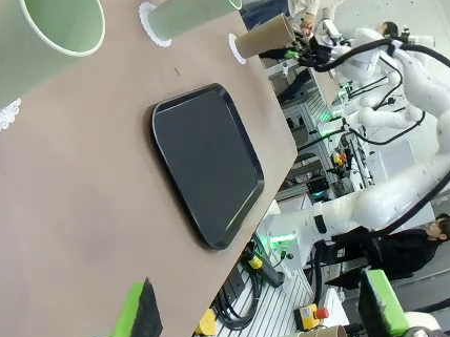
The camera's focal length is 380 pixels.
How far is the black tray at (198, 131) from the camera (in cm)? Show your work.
Physical size ≈ 25.8 cm
Opposite edges: (181, 96), (239, 227)
Size in the image = √((239 - 181)² + (227 - 96)²) = 143 px
Depth = focal length · physical size / size in the image = 380 · 25.8 / 143 = 68.6 cm
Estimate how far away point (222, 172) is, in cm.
71.6
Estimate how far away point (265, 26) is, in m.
1.01
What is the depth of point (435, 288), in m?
3.83
